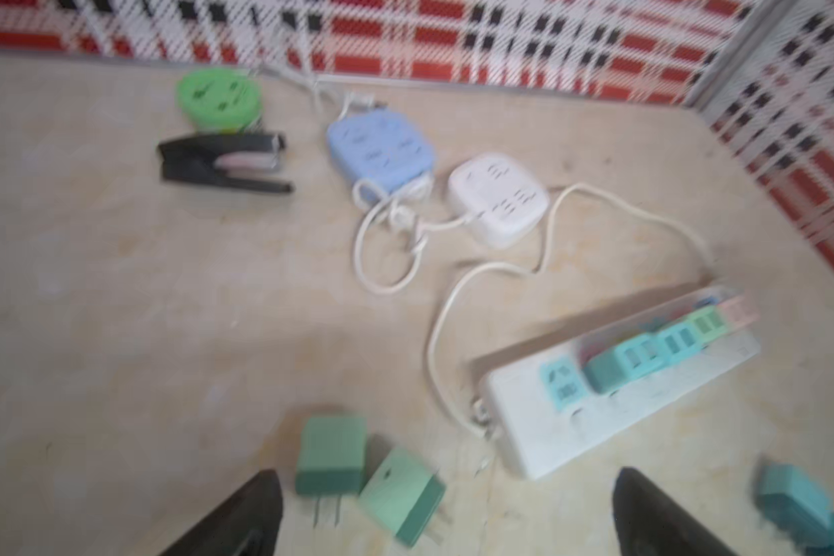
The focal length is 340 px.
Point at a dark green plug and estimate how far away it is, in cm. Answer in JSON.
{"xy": [330, 453], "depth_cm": 22.0}
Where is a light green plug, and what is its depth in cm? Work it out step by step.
Position in the image: (401, 492)
Edges: (373, 474), (431, 516)
Apparent span = sqrt((431 - 373)^2 + (516 - 474)^2) = 72 px
True span: about 4.4 cm
Depth = focal length * true span / apparent span = 340 * 4.4 / 72 = 20.8 cm
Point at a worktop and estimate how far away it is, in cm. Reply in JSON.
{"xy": [114, 312], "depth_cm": 25.4}
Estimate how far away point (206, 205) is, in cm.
31.5
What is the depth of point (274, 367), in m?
0.26
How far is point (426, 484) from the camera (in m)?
0.22
